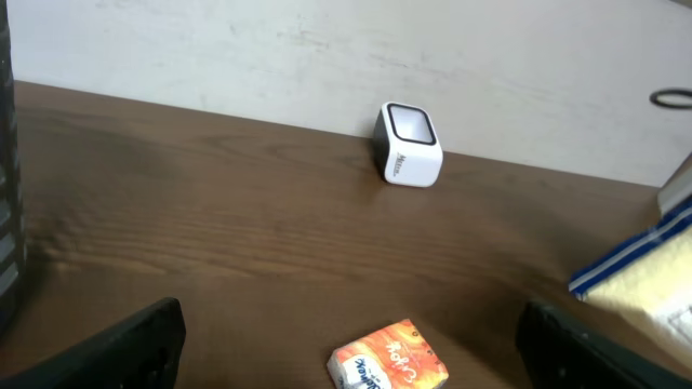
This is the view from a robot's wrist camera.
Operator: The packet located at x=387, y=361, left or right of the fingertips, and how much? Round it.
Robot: Probably 3cm to the right.
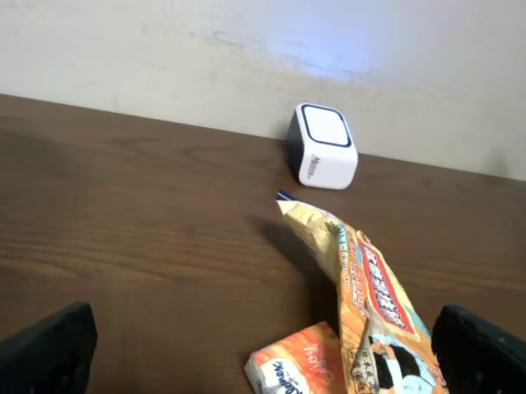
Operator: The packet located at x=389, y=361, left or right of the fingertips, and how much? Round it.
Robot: Probably 8cm to the right.
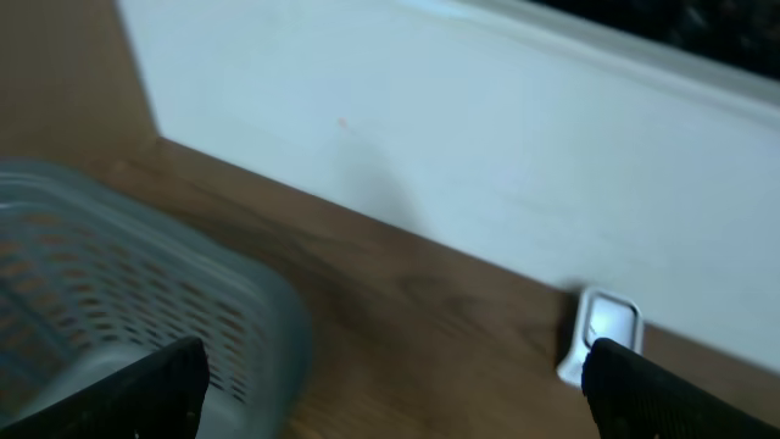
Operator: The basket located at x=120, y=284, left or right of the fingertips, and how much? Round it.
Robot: Probably 24cm to the left.
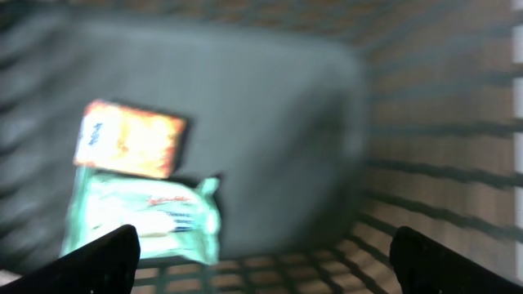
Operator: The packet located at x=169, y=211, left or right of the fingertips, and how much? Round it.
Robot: Probably 8cm to the left.
